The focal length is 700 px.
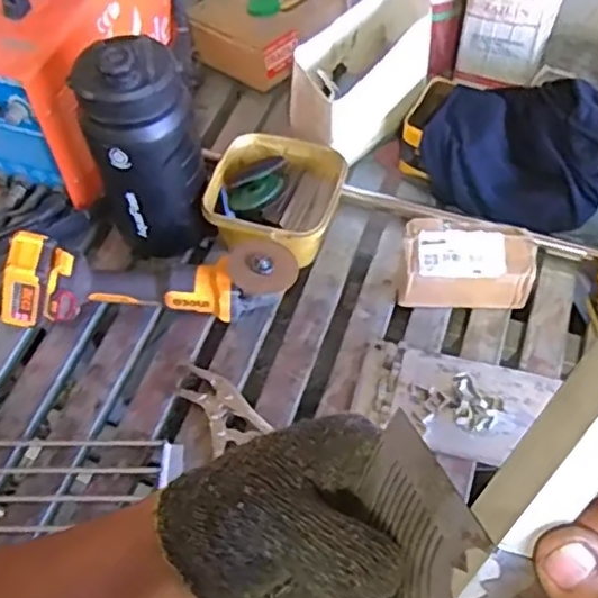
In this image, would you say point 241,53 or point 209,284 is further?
point 241,53

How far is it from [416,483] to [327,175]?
31.12 inches

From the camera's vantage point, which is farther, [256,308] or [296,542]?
[256,308]

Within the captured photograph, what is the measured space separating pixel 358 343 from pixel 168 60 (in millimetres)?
413

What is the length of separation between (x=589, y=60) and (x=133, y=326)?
86.7 cm

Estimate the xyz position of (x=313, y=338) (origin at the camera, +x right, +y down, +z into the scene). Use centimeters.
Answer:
(1.8, 5.7, 93.5)

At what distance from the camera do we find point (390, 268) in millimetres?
1005

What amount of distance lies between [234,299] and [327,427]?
62.2cm

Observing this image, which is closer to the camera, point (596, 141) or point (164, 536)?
point (164, 536)

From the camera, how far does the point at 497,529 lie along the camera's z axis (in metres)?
0.211

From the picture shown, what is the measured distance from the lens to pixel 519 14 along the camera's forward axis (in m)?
1.081

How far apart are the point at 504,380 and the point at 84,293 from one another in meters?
0.537

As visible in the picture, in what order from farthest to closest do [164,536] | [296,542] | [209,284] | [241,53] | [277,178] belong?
[241,53]
[277,178]
[209,284]
[164,536]
[296,542]

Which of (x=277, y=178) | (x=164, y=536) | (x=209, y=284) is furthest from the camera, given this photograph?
(x=277, y=178)

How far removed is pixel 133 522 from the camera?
1.145 ft

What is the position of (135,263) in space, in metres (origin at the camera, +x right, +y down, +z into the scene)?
(-0.235, -0.046, 1.032)

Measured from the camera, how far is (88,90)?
2.769 ft

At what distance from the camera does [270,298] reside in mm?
938

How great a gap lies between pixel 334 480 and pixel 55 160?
2.713 ft

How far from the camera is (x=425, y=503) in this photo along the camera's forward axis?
9.66 inches

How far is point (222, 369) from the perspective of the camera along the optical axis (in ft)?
3.050

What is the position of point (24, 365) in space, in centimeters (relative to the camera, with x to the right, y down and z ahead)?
(-36.3, 9.2, 93.1)

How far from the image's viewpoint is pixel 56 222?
104.3 cm
